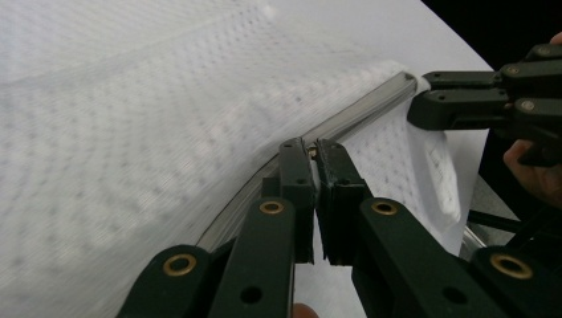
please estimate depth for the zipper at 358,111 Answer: 135mm
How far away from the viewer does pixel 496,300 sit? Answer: 49mm
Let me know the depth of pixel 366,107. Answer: 136mm
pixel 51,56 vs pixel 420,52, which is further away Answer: pixel 420,52
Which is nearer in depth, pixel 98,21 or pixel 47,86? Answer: pixel 47,86
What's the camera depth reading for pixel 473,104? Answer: 140mm
